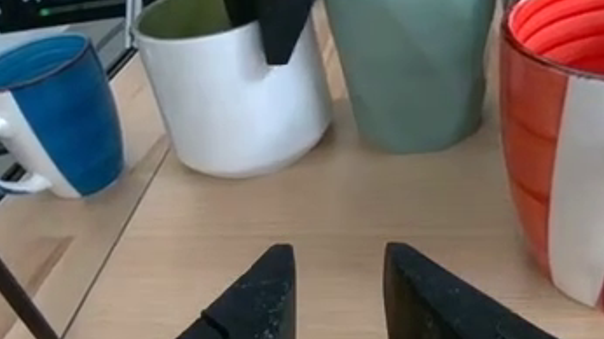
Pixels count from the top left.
What lateral offset separates the teal mug at pixel (x=411, y=30) from the gripper's fingertips in cm?
Answer:
4.4 right
How far is it, along the gripper's heading, from the fingertips to the teal mug at pixel (x=411, y=30) in cm? Leave out the unit.
Answer:
17.0
